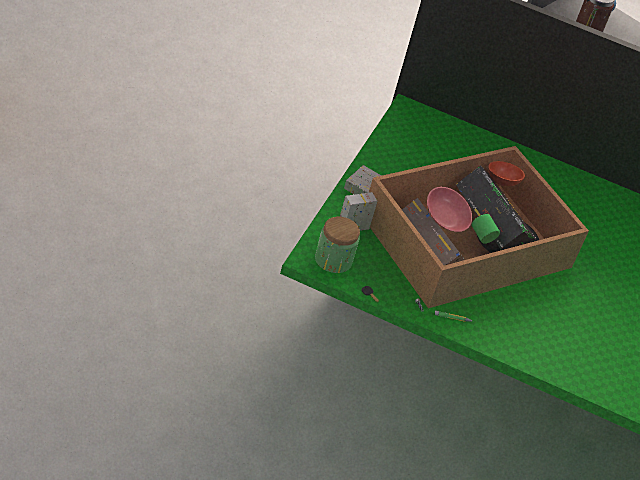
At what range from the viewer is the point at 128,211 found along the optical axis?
154.36 inches

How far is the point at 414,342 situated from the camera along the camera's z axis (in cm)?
375.9

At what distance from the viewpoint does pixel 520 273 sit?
2.89m

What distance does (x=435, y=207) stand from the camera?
289.3 centimetres

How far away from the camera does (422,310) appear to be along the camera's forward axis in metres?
2.78

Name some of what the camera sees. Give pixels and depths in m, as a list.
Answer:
- box [359,209]: 2.880 m

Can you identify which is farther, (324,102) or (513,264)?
(324,102)

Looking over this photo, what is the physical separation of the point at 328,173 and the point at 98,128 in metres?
0.76

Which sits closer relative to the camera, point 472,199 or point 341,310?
point 472,199

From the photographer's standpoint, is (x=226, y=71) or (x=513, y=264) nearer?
(x=513, y=264)

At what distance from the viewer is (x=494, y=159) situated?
120.05 inches

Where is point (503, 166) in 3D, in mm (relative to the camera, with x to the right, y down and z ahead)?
(432, -173, 3041)

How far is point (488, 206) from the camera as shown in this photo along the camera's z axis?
9.640ft

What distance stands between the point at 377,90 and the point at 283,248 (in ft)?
3.02

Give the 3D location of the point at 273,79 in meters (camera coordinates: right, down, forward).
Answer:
(-0.163, -0.562, 4.524)

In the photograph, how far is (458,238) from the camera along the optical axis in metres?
2.98

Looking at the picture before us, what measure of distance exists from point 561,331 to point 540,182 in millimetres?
376

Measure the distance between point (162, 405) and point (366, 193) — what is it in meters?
0.92
